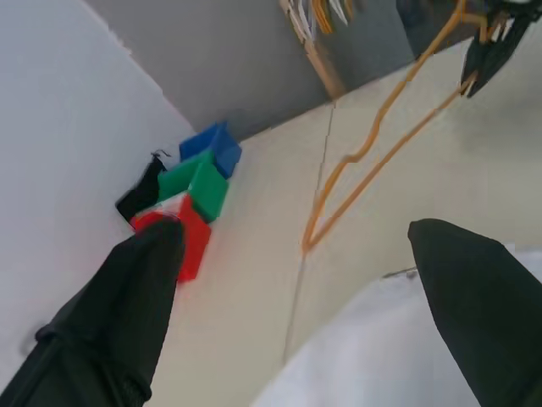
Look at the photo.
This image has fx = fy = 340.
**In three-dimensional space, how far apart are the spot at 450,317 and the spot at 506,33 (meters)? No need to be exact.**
0.30

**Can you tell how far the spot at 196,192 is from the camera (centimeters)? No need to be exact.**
57

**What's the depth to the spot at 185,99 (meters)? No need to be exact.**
0.85

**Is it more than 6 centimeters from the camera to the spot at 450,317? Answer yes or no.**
Yes.

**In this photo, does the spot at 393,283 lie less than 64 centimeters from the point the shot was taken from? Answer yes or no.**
Yes.

